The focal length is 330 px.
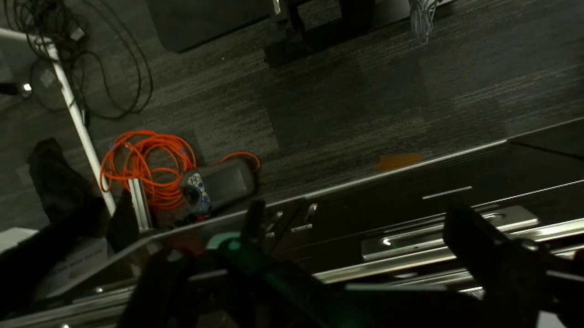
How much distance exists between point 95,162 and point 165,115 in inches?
14.44

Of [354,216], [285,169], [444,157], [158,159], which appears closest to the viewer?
[354,216]

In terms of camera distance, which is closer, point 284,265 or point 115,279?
point 284,265

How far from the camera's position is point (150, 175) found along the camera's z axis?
128.2 centimetres

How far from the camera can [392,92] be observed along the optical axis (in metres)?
1.098

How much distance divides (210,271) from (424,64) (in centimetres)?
110.9

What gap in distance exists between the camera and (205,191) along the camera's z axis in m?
1.214

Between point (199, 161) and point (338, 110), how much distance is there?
567mm

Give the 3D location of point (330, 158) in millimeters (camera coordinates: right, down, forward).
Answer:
(131, -26, 1186)

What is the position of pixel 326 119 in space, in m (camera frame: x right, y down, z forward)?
(0.114, -0.162, 1.163)

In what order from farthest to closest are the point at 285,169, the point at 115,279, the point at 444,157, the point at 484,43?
1. the point at 285,169
2. the point at 484,43
3. the point at 444,157
4. the point at 115,279

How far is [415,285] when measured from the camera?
375mm

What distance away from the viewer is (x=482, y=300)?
0.262 feet

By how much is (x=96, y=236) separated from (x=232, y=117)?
0.822 m

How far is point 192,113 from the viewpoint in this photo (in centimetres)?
126.8

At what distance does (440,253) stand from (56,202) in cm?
152.8

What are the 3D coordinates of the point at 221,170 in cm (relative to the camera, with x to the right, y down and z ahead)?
(-26.5, 1.6, 123.0)

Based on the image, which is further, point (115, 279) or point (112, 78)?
point (112, 78)

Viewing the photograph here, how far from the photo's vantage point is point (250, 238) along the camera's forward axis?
0.124 meters

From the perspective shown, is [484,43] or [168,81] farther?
[168,81]

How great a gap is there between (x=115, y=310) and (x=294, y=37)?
548 mm

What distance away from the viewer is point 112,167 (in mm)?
1361

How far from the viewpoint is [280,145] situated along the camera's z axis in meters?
1.219
